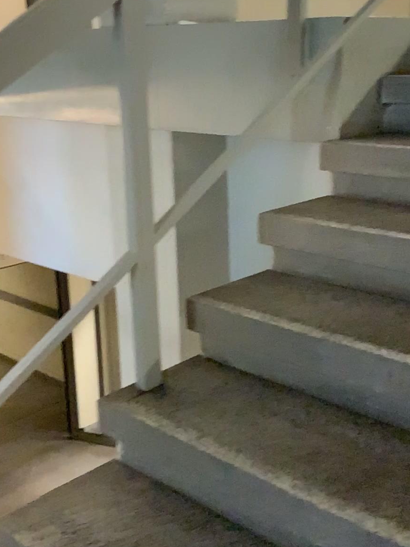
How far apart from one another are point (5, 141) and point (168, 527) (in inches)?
114

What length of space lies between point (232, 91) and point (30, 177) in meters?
1.82

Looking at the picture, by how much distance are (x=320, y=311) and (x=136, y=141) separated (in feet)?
1.88

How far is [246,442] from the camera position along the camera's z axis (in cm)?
149

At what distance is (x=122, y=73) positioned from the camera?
157 centimetres

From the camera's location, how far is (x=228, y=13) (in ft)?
8.75

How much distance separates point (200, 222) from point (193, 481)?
1.52 m

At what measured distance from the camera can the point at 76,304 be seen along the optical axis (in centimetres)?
163

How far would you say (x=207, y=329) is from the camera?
71.8 inches

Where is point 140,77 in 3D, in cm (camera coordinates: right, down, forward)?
(-14, -42, 159)

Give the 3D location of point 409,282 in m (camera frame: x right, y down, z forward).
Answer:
(0.48, 0.02, 1.74)

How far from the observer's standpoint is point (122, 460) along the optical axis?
1.72m

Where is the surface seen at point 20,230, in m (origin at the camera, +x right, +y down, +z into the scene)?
(-0.99, -0.23, 4.06)

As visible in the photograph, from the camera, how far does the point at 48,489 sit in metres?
1.70

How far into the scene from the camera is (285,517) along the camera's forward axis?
1.35 meters

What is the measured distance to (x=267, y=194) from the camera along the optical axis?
2816 millimetres
